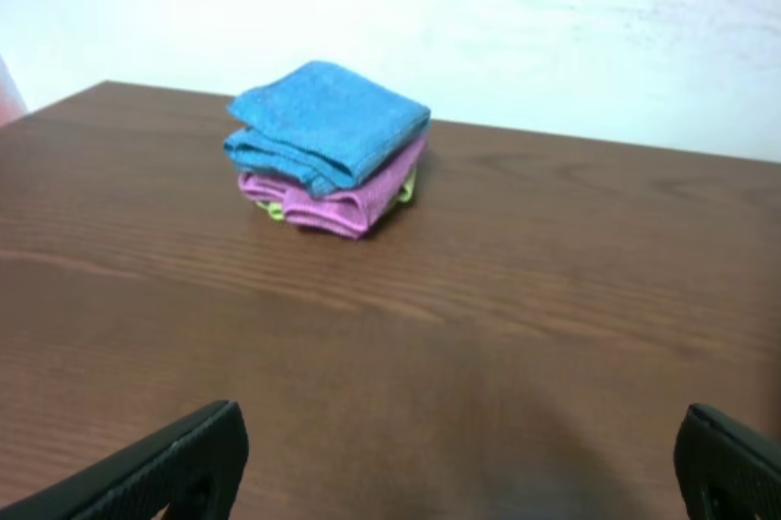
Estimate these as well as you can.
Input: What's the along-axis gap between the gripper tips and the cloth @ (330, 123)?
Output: about 31.6 cm
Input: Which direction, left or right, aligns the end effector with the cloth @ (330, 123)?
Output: left
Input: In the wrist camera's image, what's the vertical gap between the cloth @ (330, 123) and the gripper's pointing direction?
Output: up by 0.6 cm
